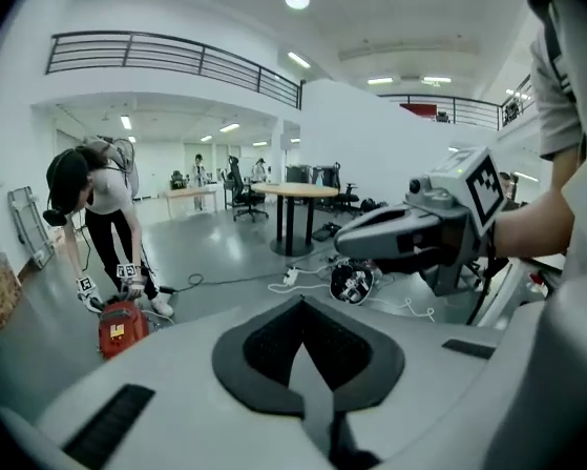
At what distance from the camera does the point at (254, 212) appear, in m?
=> Approximately 3.327 m
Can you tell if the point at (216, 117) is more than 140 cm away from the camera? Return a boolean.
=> True
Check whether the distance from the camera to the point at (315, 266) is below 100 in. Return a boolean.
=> True
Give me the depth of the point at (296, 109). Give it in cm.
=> Approximately 393.4 cm
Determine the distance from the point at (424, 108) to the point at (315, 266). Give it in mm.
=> Approximately 5684 mm
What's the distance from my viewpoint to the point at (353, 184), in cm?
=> Approximately 328.4 cm
